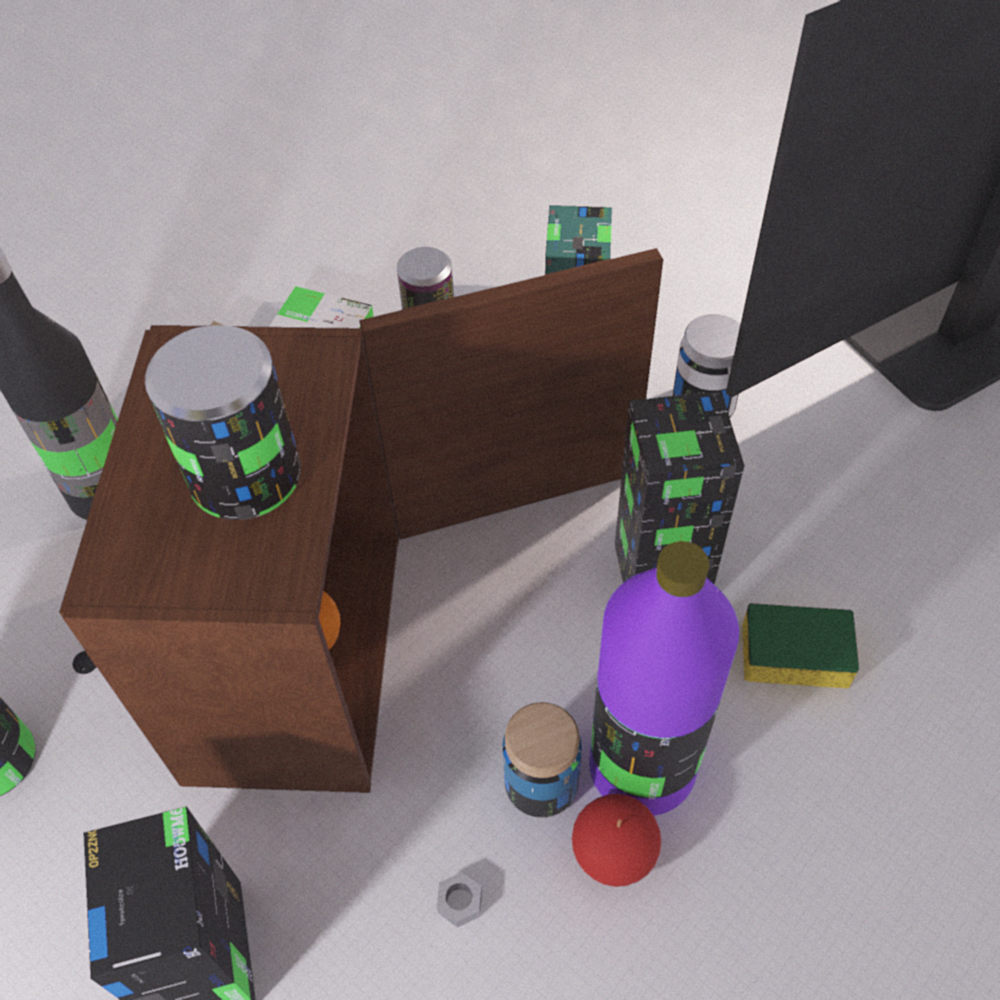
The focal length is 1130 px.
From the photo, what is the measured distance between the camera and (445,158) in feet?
4.508

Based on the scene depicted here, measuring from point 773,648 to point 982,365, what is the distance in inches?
16.65

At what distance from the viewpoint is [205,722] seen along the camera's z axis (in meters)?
0.816

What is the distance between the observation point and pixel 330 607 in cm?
95.4

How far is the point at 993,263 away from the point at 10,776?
98.4 centimetres

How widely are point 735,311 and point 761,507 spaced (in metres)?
0.256

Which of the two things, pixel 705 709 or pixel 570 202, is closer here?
pixel 705 709

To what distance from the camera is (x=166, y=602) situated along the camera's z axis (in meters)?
0.700

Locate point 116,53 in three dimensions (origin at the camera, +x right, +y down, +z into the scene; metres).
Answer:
(-0.513, -0.598, 1.517)

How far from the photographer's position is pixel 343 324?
1185 millimetres

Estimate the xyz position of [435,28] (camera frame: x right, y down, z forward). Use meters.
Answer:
(-0.087, -0.637, 1.531)

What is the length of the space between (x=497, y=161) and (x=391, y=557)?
0.576 meters

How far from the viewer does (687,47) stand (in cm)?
149.2

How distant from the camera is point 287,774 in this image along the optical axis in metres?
0.892

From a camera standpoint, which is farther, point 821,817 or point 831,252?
point 831,252

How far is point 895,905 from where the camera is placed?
2.811 feet

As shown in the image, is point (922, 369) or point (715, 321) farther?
point (922, 369)
